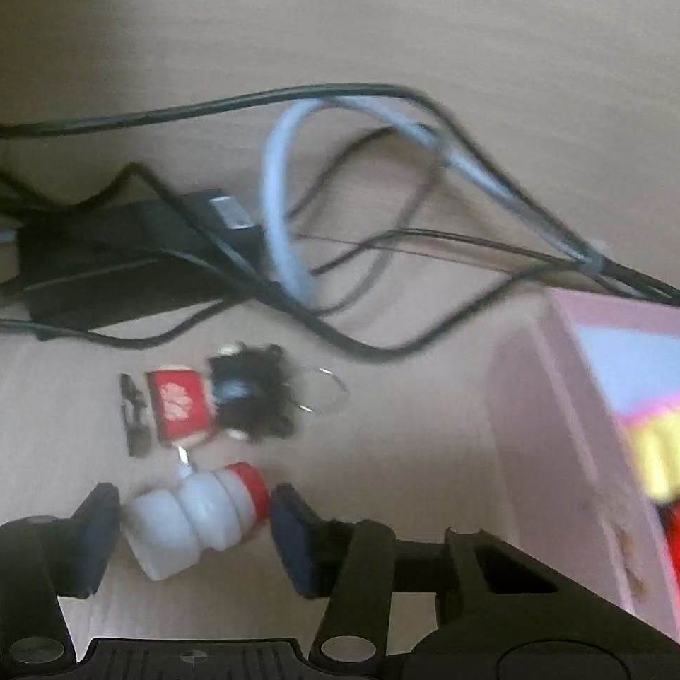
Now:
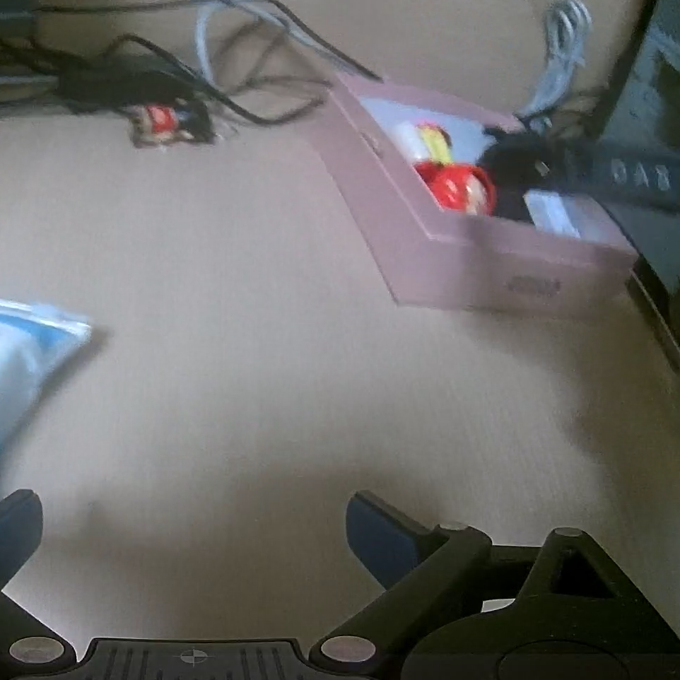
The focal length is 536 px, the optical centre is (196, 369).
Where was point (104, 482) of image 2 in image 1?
out of view
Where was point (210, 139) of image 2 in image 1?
[285, 421]
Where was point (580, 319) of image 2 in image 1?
out of view
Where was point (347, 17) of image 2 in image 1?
[543, 126]
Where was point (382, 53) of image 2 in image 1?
[592, 193]
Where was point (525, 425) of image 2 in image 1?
out of view
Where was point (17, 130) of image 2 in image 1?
out of view
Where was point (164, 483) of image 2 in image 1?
out of view
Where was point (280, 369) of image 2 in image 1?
out of view
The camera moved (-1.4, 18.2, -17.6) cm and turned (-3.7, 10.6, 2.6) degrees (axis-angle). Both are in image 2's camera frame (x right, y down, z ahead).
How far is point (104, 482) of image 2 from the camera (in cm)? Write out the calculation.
Same point in image 1: out of view, so can't triangulate
Depth by eye ≈ 20.4 cm
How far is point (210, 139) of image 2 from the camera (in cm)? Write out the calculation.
Same point in image 1: (285, 421)
Lens distortion: too large to triangulate
Depth by eye ≈ 38.2 cm
